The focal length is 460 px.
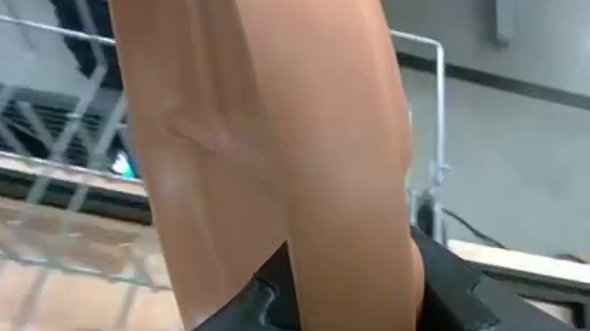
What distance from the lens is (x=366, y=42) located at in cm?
6.1

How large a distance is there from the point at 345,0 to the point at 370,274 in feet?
0.120

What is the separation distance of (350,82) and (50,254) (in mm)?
403

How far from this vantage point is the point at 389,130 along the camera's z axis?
2.39 inches

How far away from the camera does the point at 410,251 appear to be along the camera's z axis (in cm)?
6.4

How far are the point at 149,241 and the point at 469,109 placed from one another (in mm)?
1411

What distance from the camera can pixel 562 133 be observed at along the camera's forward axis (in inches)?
61.52

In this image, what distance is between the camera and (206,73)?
16.8cm

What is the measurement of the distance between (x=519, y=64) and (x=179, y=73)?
179.7 cm

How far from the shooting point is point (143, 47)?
0.193m

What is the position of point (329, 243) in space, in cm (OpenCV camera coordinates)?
(0.5, 1.0, 6.0)

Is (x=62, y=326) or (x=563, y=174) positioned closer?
(x=62, y=326)

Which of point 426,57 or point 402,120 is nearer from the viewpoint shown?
point 402,120

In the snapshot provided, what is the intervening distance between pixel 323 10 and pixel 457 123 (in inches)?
62.74

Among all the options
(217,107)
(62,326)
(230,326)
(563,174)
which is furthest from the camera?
(563,174)

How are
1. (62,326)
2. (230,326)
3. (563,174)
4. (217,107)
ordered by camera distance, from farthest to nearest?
(563,174)
(62,326)
(217,107)
(230,326)

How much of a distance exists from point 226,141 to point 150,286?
262mm

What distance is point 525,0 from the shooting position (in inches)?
74.43

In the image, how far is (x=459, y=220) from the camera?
1362 millimetres

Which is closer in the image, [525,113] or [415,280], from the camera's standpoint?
[415,280]

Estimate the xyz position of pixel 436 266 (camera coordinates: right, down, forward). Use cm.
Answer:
(2.4, 1.7, 7.8)

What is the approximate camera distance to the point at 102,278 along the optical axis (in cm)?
38.9

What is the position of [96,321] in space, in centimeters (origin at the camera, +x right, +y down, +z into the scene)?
(-15.4, 12.2, 37.2)
